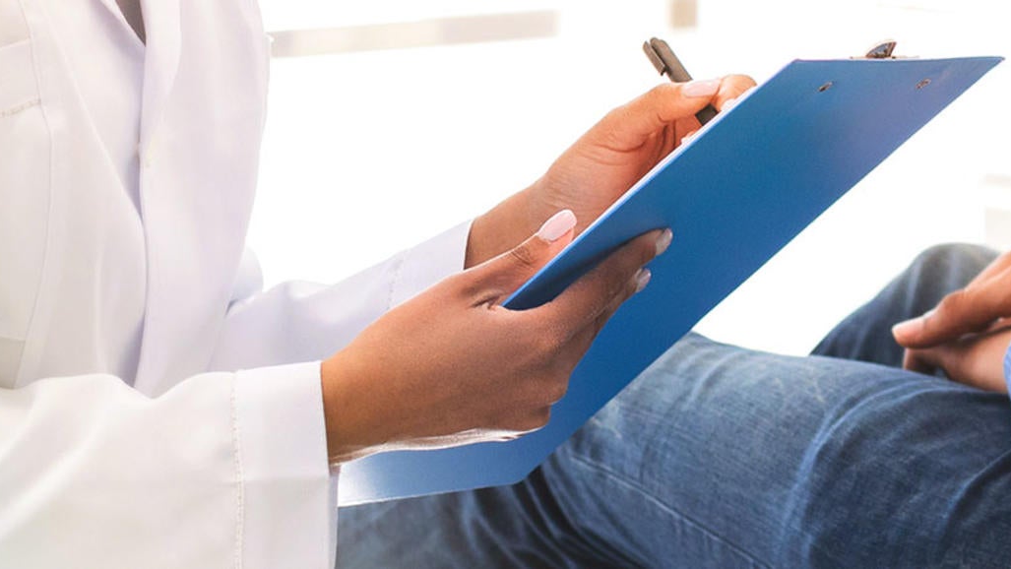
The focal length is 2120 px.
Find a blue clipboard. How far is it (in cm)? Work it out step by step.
Position in the image: (709, 241)
Edge pixels: (340, 500), (1002, 58)
Span in the image = √((1002 - 340)² + (500 - 58)²) = 796 px
Actual span ≈ 30.0 cm
Depth = focal length · actual span / span in the image = 2120 · 30.0 / 796 = 79.9 cm
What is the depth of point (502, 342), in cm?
74.6
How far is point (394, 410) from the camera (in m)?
0.75
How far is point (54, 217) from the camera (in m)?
0.75
